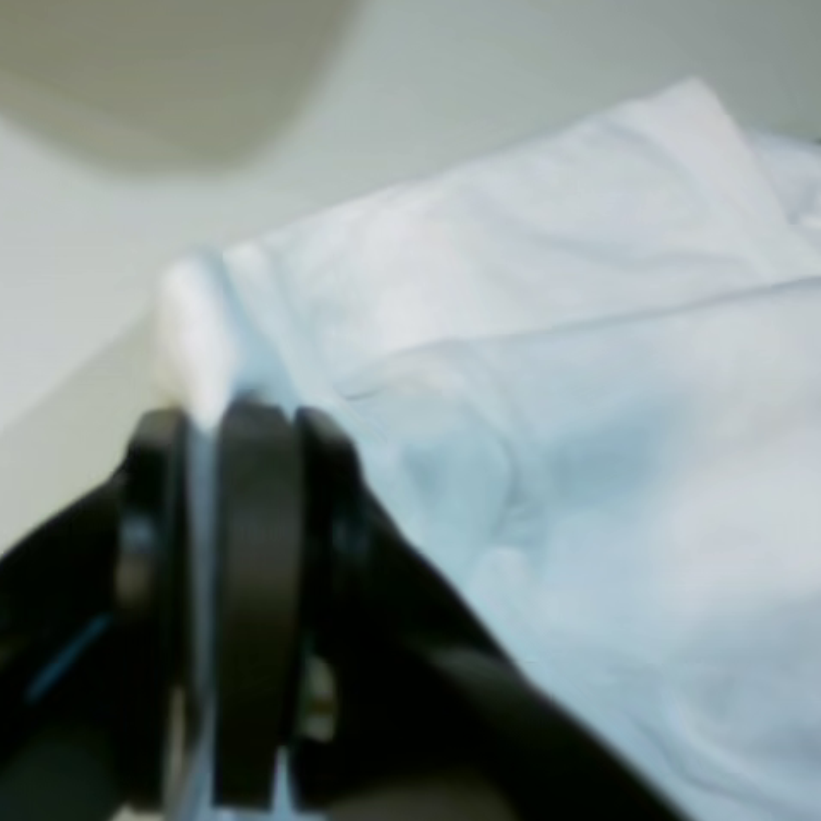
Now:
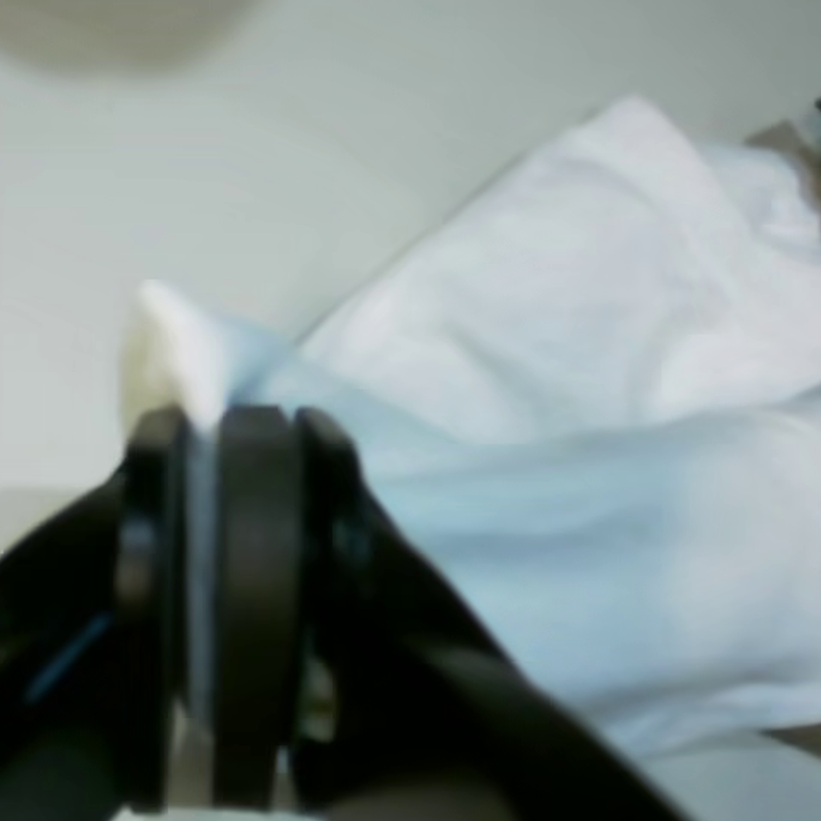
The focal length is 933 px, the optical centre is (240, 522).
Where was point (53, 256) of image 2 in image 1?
[135, 325]
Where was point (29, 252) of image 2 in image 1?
[113, 323]
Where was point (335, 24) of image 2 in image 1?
[395, 89]
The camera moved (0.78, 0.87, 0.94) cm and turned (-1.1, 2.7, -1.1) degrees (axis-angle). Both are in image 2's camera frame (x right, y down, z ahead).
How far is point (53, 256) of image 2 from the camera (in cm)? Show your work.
Same point in image 1: (135, 325)
Lens distortion: small
With the camera's turn undone = (135, 325) rotated by (1.1, -2.7, 1.1) degrees = (94, 302)
Disparity in y = 302 - 256 = 46 px
Pixels from centre = 302 - 522 = -220 px
Depth = (focal length × move down - pixels from centre × move ahead) / disparity = (933 × 0.87 - (-220) × 0.94) / 46 = (811.71 - (-206.8)) / 46 = 1018.51 / 46 = 22.1 cm
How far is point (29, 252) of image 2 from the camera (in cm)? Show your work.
Same point in image 1: (113, 323)
Lens distortion: small
With the camera's turn undone = (113, 323) rotated by (1.1, -2.7, 1.1) degrees = (71, 300)
Disparity in y = 300 - 252 = 48 px
Pixels from centre = 300 - 522 = -222 px
Depth = (focal length × move down - pixels from centre × move ahead) / disparity = (933 × 0.87 - (-222) × 0.94) / 48 = (811.71 - (-208.68)) / 48 = 1020.39 / 48 = 21.3 cm
